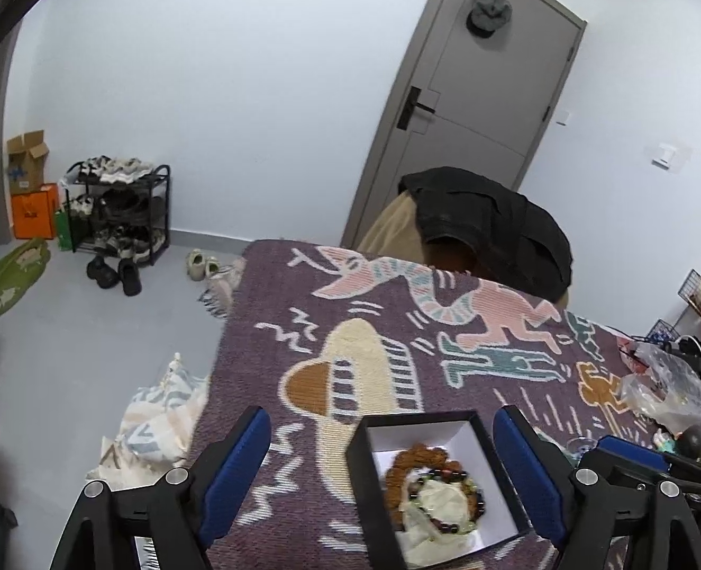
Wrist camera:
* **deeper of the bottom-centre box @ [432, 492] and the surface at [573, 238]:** the surface at [573, 238]
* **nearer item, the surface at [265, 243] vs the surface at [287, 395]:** the surface at [287, 395]
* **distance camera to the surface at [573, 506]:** 5.2 centimeters
